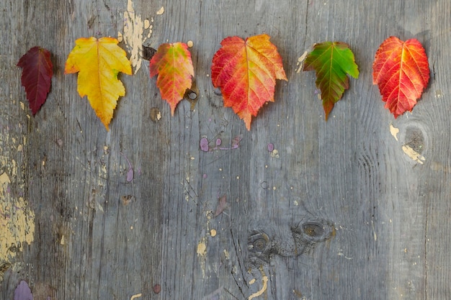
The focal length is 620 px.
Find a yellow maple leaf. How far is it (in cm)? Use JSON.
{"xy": [99, 73], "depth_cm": 51.5}
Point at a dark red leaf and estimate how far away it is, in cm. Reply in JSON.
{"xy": [36, 76], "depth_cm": 53.0}
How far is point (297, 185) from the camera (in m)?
0.53
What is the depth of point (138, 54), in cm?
52.8
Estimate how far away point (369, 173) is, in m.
0.52
